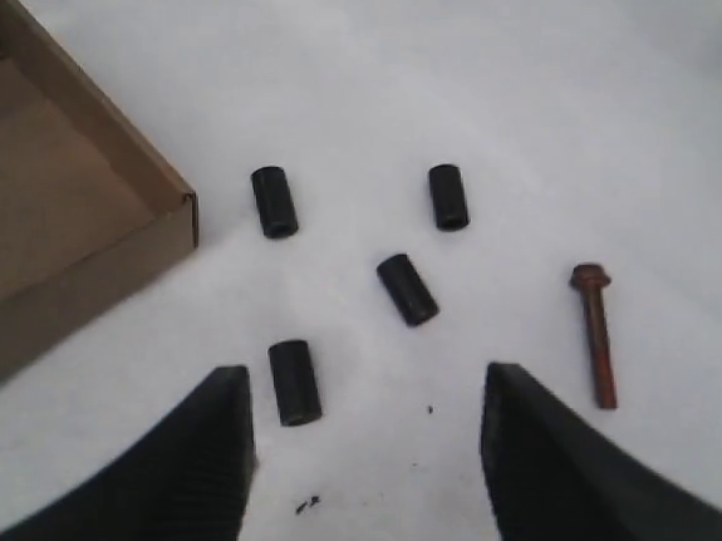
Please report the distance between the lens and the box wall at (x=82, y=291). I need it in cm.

23.7 centimeters

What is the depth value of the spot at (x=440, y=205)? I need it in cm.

31.6 centimeters

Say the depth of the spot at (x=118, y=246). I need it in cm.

23.4 centimeters

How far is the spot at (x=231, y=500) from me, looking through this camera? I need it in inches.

4.1 inches

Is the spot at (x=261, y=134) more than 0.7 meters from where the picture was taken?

no

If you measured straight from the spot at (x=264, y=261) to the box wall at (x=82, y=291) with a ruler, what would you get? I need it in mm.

85 millimeters

